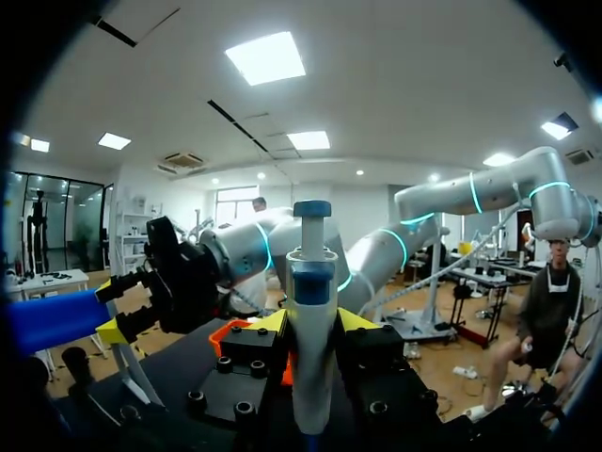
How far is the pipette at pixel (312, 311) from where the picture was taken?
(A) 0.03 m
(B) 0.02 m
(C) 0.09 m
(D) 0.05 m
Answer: (C) 0.09 m
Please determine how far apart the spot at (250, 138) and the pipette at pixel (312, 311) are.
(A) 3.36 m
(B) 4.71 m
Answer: (A) 3.36 m
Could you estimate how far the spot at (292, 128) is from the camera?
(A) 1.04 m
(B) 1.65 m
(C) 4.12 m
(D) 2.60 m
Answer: (D) 2.60 m
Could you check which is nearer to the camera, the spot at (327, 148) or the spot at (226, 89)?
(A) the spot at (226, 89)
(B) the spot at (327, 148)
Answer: (A) the spot at (226, 89)
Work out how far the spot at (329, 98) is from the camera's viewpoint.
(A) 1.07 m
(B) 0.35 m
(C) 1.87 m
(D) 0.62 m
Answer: (C) 1.87 m
